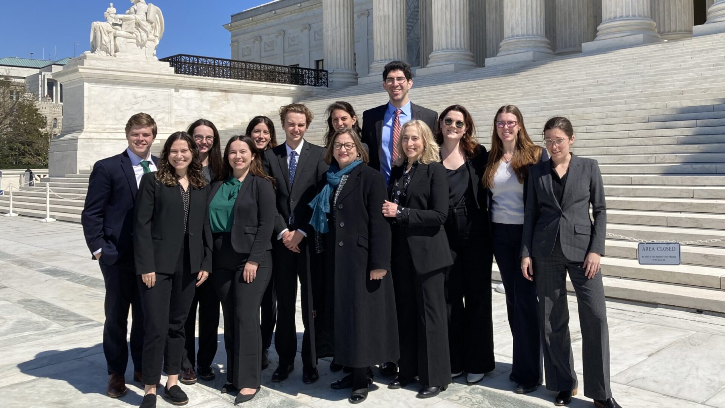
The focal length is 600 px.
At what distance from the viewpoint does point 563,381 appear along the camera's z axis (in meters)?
3.82

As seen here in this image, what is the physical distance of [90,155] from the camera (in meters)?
19.0

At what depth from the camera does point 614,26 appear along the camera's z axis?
699 inches

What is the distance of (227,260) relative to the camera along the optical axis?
13.6 ft

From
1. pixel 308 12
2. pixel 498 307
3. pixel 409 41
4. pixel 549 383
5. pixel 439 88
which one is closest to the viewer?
pixel 549 383

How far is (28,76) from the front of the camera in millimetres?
76688

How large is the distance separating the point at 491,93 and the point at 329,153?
13061 millimetres

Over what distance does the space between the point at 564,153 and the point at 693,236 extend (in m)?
3.85

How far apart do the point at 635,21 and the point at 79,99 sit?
1712cm

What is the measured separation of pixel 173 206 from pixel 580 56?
54.3 ft

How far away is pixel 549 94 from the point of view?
14.8 metres

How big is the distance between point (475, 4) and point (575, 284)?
23.5 metres

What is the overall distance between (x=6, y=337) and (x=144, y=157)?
8.27 ft

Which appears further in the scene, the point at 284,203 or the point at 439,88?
the point at 439,88

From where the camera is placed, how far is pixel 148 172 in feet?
14.2

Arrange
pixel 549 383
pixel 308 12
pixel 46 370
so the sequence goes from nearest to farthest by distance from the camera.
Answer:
pixel 549 383, pixel 46 370, pixel 308 12

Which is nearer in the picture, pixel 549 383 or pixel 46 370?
pixel 549 383

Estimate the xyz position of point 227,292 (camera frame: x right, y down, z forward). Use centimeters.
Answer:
(-93, 61, 418)

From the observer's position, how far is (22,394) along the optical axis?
411cm

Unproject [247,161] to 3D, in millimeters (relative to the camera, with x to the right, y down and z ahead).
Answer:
(-806, -296, 4242)

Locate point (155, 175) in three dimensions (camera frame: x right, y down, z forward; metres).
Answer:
(-1.40, -0.19, 4.06)

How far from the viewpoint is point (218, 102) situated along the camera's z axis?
22656 mm
